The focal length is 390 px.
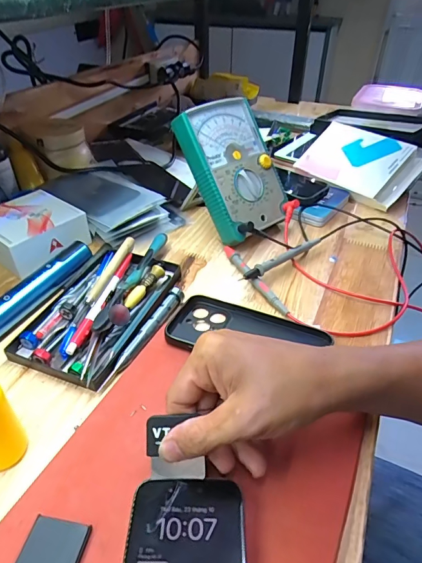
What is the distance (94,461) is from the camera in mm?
277

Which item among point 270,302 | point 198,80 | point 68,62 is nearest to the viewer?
point 270,302

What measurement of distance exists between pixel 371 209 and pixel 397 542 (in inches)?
16.43

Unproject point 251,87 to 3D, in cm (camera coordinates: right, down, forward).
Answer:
(10.2, -49.0, 99.1)

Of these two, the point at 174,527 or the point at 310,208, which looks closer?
the point at 174,527

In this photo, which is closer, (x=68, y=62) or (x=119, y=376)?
(x=119, y=376)

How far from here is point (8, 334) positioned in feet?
1.25

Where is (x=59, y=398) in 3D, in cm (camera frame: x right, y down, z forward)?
(-12.8, 9.8, 33.0)

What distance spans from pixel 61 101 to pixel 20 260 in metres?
0.36

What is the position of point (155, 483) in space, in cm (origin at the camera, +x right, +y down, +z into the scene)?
(-3.6, 13.0, 25.3)

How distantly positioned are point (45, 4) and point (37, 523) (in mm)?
347

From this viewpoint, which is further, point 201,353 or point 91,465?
point 91,465

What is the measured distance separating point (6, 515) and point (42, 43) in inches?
49.33

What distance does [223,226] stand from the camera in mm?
478

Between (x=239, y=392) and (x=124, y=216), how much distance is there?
31.2cm

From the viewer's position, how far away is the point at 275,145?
78.4cm

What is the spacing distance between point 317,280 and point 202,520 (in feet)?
0.95

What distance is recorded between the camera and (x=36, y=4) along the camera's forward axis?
269mm

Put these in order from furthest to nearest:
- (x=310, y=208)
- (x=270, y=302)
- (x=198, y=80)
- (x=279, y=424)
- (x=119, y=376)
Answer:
1. (x=198, y=80)
2. (x=310, y=208)
3. (x=270, y=302)
4. (x=119, y=376)
5. (x=279, y=424)

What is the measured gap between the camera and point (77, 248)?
17.88 inches

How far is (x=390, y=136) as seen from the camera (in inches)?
23.94

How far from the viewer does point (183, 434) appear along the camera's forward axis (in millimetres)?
243

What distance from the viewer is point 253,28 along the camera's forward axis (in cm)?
173.5
